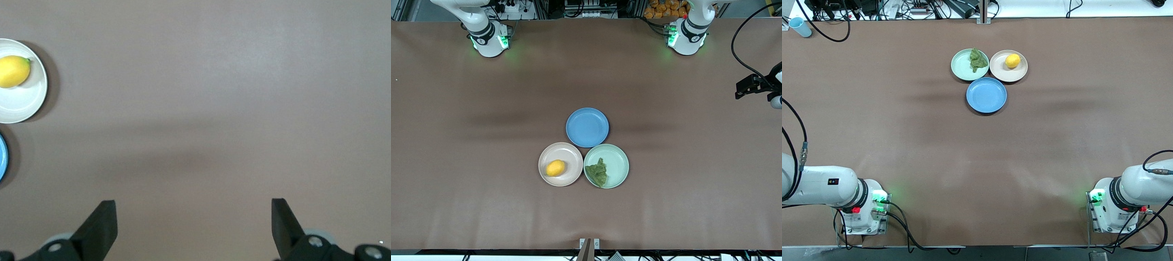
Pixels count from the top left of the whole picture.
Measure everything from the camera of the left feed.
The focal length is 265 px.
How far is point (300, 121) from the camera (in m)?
0.627
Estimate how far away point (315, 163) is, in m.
0.636
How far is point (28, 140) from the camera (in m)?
0.649
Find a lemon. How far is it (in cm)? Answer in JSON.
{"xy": [11, 71], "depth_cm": 57.4}
